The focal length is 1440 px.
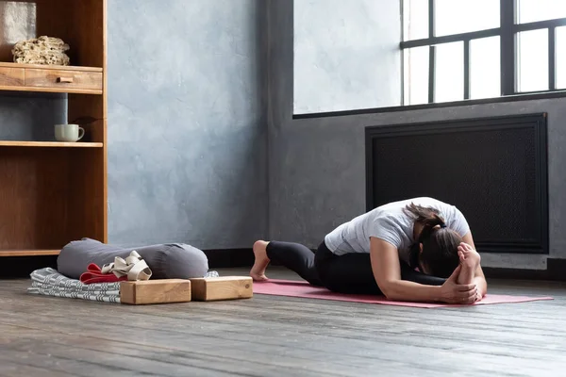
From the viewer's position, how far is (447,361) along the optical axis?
10.6 feet

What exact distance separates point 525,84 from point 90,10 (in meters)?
2.61

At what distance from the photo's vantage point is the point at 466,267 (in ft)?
16.3

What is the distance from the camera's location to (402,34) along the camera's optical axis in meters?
9.70

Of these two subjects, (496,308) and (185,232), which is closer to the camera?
(496,308)

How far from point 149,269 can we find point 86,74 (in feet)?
7.83

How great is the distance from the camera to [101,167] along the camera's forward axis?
779 cm

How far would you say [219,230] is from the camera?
9.26 meters

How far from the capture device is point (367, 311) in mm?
4943

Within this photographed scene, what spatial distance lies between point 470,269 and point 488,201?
9.09 feet

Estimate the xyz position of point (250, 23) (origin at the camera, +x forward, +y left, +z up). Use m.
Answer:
(9.52, 0.22, 1.09)

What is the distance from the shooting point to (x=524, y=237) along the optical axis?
7.46 metres

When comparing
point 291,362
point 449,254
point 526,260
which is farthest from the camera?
point 526,260

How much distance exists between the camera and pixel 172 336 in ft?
12.8

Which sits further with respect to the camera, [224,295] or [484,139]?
[484,139]

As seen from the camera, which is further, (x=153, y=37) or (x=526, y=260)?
(x=153, y=37)

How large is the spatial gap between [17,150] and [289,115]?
2.04 metres

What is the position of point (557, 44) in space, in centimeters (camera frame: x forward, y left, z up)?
(845, -161, 84)

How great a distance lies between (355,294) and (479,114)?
212 cm

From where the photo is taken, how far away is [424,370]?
3.02 meters

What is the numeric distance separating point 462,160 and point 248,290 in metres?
2.48

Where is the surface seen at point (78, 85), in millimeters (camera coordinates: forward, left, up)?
(7706, 1094, 553)

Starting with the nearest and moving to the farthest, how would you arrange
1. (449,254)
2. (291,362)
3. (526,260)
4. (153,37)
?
(291,362) < (449,254) < (526,260) < (153,37)
